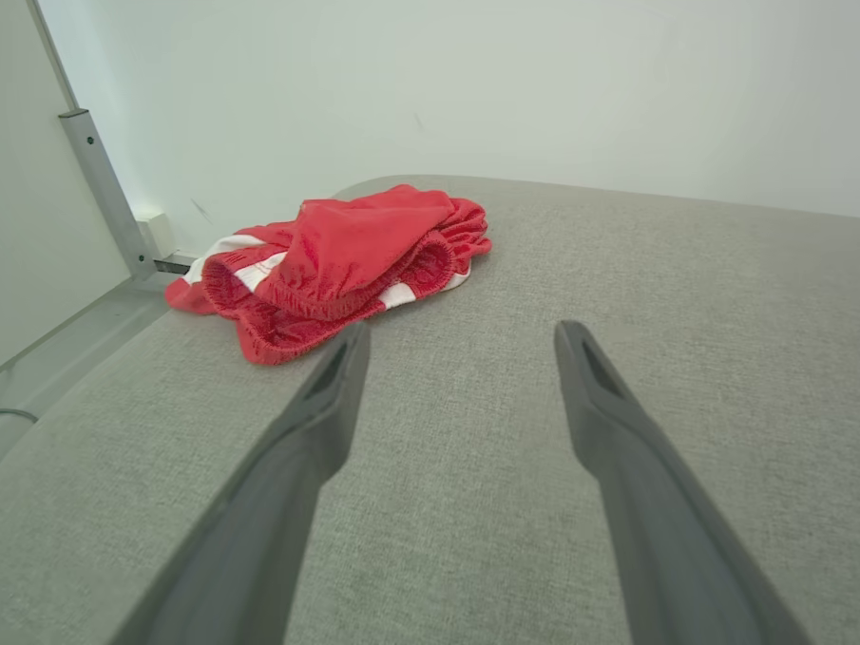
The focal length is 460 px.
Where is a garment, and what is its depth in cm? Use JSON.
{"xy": [301, 275], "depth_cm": 24.3}
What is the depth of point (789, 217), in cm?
39.8
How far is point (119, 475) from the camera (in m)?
0.22
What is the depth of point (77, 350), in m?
0.78
